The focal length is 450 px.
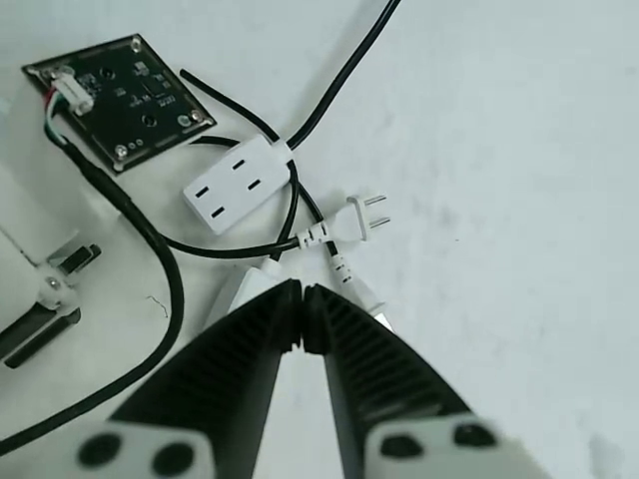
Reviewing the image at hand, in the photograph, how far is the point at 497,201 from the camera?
251 millimetres

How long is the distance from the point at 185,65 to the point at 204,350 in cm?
18.3

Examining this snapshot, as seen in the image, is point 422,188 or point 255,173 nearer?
point 255,173

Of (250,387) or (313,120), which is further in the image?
(313,120)

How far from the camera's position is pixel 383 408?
0.084 metres

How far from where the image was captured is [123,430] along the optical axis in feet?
0.248

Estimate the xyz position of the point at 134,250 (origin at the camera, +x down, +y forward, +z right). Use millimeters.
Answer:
(5, 224, -97)

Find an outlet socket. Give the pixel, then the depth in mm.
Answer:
[235,184], 212 mm

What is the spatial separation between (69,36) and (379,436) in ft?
0.816

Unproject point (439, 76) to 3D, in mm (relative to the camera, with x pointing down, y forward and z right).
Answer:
(-92, 254, 61)

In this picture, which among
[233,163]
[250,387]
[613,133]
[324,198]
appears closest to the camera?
[250,387]

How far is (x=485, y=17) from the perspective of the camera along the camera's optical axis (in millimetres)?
261

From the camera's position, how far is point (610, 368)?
0.825 feet

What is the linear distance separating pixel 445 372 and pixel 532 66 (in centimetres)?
18.2

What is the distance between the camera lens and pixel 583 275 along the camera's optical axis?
254 millimetres

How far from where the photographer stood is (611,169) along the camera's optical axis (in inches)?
10.35

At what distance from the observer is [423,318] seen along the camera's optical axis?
0.786 feet

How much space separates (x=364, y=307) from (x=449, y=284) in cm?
5.5

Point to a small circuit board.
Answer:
[121,100]
